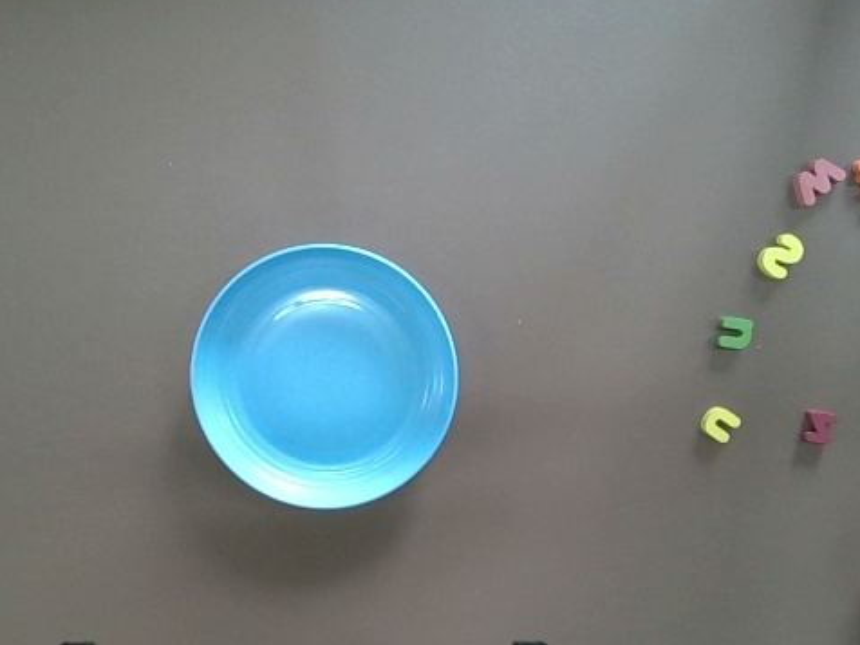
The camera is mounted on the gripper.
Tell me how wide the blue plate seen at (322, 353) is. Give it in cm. 19.6 cm, roughly.
